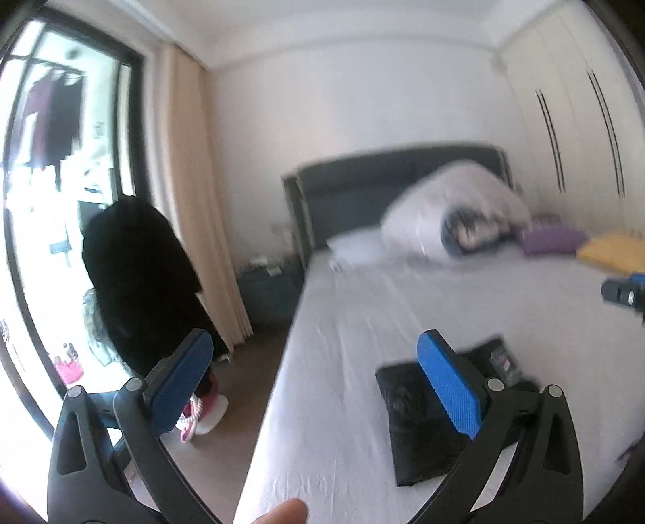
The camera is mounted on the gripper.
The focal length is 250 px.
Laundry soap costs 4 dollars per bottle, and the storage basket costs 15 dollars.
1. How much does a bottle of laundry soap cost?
A bottle of laundry soap costs 4 dollars.
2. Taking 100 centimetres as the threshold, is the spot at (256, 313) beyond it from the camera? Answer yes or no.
Yes
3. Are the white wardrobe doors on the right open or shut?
Shut.
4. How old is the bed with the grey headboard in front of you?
I can't tell the bed's age from the photo.
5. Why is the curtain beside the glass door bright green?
It isn't green; it's beige.
